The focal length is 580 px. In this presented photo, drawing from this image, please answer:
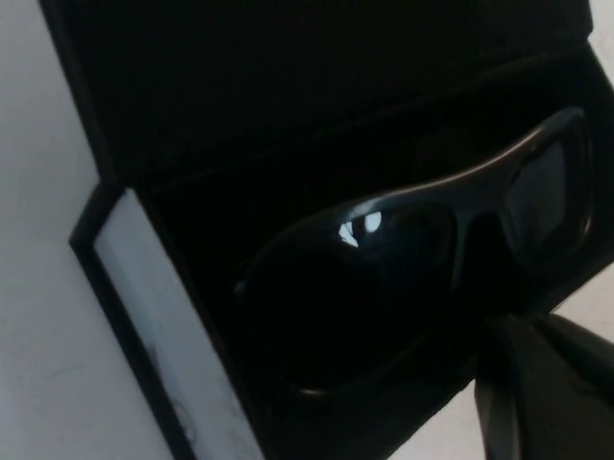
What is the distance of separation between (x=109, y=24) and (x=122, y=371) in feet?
0.244

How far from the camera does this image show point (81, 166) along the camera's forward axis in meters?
0.141

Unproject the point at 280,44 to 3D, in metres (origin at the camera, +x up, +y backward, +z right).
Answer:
(0.037, -0.112, -0.004)

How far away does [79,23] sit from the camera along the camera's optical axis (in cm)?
9.1

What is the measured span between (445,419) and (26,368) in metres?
0.107

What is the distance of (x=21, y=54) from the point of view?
0.144 meters

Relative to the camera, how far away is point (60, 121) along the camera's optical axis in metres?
0.143

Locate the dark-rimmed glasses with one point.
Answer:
[385,278]

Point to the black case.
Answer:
(287, 86)

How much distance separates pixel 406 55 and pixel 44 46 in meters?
0.090

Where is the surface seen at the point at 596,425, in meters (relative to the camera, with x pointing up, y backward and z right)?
(-0.024, -0.074, 0.037)

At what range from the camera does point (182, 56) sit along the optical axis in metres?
0.100

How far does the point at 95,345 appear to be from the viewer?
13.0 cm

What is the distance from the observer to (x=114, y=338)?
0.131 meters

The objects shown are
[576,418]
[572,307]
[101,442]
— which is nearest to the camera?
[576,418]

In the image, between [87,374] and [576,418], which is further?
[87,374]

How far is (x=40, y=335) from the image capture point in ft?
0.412

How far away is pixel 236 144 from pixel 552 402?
66 millimetres

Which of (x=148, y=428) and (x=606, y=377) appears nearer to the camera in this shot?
(x=606, y=377)
